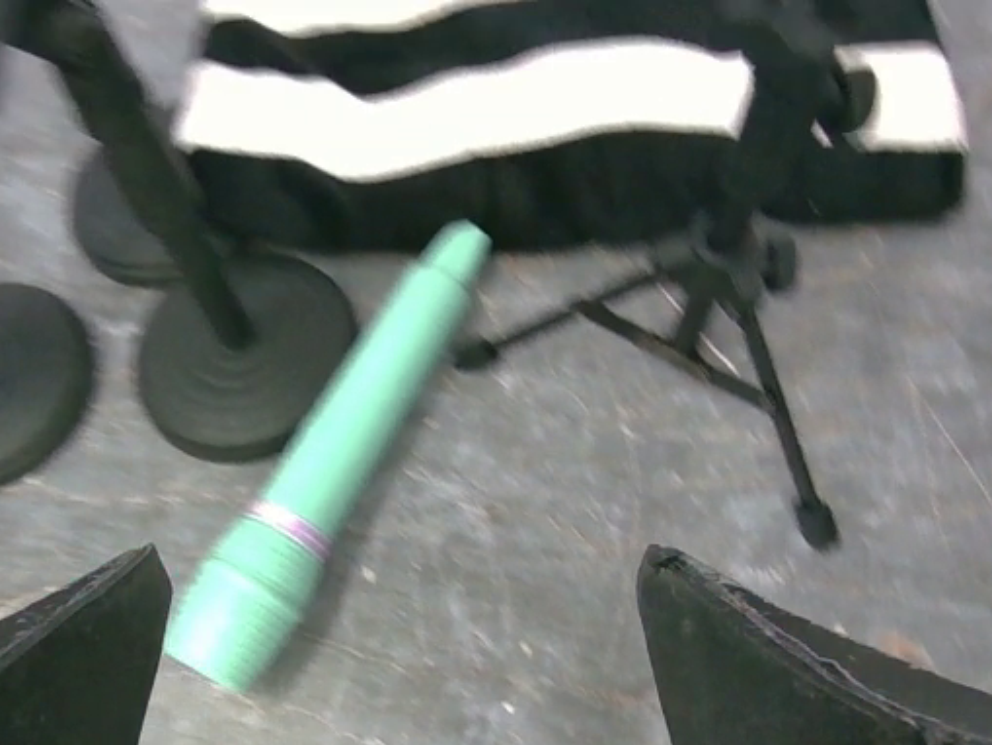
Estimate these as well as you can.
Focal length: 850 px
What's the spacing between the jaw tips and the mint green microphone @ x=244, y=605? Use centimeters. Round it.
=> 18 centimetres
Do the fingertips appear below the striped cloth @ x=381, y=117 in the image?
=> Yes
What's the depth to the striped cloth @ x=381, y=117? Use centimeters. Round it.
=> 42 centimetres
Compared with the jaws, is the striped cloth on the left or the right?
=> Left
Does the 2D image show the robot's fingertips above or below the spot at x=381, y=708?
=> Above
